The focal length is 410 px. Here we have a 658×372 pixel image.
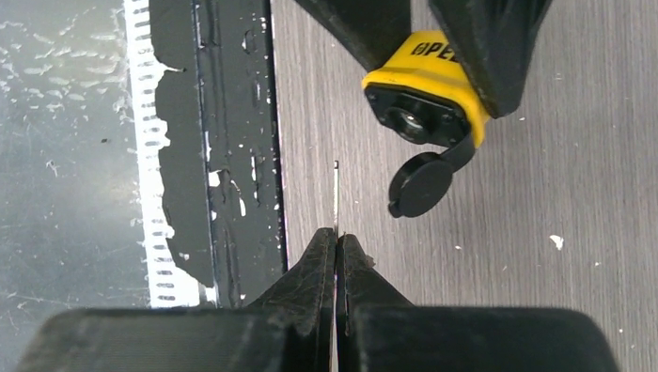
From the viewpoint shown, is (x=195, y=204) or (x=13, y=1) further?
(x=13, y=1)

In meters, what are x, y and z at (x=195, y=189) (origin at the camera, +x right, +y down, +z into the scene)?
(-0.109, 0.003, 0.337)

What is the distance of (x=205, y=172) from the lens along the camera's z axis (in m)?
0.333

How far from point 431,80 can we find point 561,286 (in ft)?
0.643

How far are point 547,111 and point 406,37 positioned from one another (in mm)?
141

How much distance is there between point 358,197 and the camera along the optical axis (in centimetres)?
29.8

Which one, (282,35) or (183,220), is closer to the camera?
(282,35)

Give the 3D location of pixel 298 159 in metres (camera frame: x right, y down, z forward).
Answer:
(-0.023, -0.020, 0.311)

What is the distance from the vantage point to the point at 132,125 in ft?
1.155

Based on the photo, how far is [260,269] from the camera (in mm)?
324

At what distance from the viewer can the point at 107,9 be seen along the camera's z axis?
354 mm

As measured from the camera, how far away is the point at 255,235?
1.065ft

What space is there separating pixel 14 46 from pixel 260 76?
0.253 m

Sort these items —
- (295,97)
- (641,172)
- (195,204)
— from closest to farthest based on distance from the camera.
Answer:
(641,172)
(295,97)
(195,204)

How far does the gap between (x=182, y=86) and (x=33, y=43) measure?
165mm

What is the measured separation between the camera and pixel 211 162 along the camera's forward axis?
0.332 meters

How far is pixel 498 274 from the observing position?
0.270 metres

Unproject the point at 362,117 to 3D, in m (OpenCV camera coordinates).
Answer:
(0.024, -0.049, 0.294)

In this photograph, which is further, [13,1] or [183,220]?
[13,1]

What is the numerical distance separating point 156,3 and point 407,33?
0.258 meters

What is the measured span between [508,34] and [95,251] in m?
0.380

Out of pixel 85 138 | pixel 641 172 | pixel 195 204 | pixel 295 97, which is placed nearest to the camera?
pixel 641 172

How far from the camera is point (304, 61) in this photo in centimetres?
30.6
